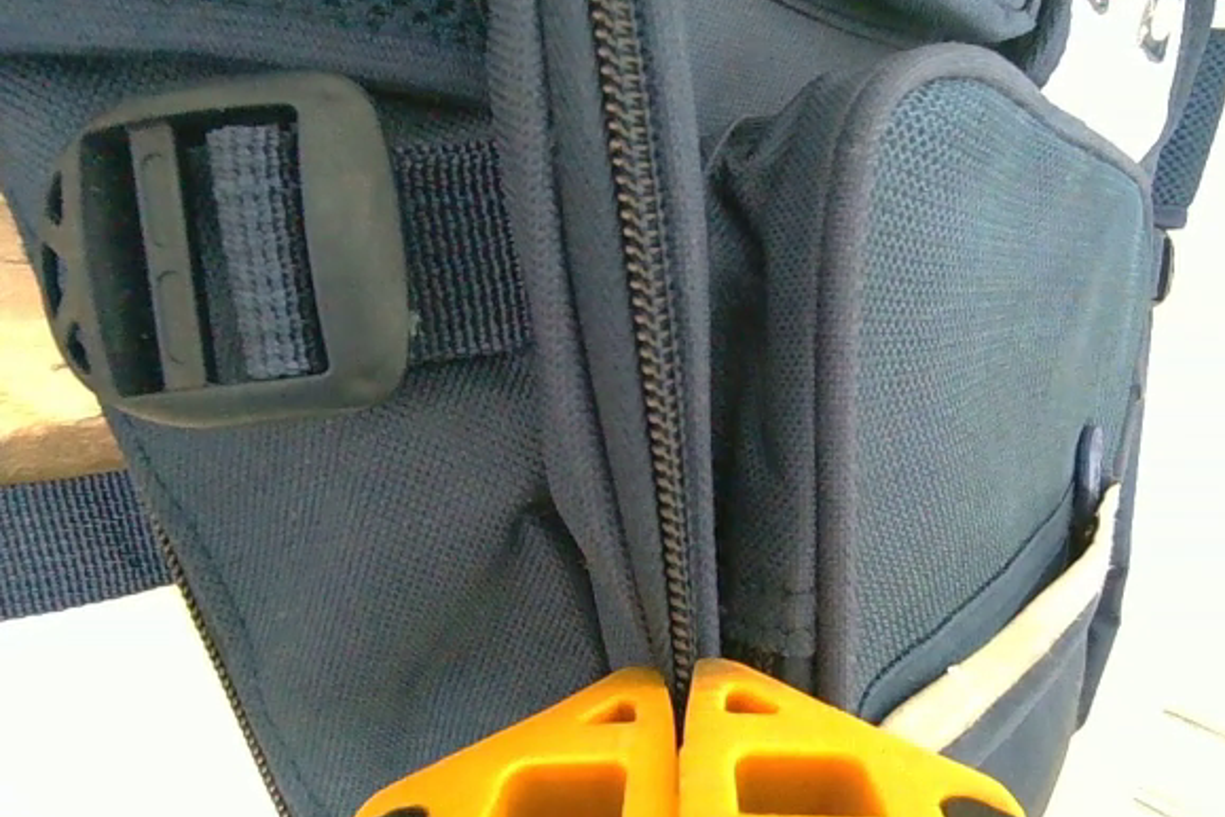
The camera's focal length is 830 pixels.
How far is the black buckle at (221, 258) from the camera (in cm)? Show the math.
Actual span ≈ 3.8 cm
Opposite edges: (203, 86), (239, 421)
Apparent span = sqrt((239 - 203)^2 + (421 - 86)^2) = 337 px
Distance = focal length * actual span / apparent span = 830 * 3.8 / 337 = 9.4 cm
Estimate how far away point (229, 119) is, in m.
0.092
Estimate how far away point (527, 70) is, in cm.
7.8
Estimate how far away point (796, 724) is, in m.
0.076
